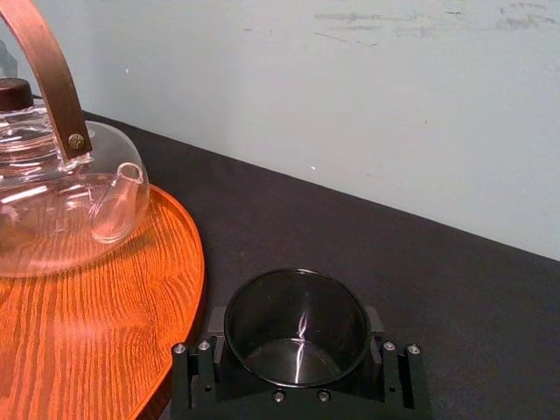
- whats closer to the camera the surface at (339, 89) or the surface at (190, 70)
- The surface at (339, 89)
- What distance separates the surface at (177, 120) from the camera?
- 46.1 centimetres
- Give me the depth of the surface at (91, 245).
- 24.3 centimetres
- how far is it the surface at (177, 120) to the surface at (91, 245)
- 26.5 centimetres
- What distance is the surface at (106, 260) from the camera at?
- 27.0 centimetres
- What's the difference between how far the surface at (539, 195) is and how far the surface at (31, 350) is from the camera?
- 8.2 centimetres
